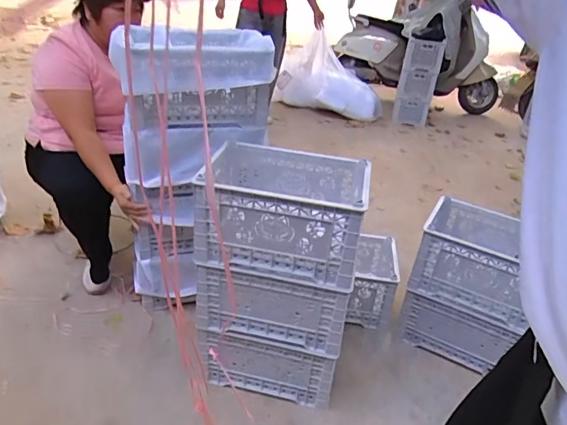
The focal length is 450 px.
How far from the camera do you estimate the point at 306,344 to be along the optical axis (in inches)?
48.35

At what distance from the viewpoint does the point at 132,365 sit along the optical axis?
1458 millimetres

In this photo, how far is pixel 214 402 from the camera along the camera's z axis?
4.263ft

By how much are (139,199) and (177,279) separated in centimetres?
34.0

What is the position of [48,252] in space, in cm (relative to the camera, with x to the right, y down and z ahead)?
(-96.9, 16.5, 185.7)

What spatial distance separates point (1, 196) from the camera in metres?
2.070

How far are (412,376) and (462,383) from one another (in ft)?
0.496

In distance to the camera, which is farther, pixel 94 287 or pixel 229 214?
pixel 94 287

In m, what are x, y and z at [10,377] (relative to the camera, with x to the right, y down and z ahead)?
(-0.806, 0.487, 1.326)

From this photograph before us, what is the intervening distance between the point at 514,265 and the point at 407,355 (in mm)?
528

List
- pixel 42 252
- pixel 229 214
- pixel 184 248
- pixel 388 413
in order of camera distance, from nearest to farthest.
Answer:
1. pixel 229 214
2. pixel 388 413
3. pixel 184 248
4. pixel 42 252

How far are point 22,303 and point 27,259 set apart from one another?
30.9 cm

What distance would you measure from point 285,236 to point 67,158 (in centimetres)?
92.1

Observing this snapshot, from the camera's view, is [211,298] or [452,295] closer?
[211,298]

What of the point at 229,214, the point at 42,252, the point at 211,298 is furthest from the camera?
the point at 42,252

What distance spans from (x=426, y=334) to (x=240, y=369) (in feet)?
2.121

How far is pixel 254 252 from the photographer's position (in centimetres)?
112.4

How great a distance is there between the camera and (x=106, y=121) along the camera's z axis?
1.575m

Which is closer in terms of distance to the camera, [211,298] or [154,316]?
[211,298]

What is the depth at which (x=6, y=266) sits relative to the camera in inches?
68.11

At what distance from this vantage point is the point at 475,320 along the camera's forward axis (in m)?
1.421

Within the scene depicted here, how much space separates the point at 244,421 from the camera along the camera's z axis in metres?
1.273

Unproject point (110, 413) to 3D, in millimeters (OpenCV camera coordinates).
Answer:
(-496, 579, 1293)
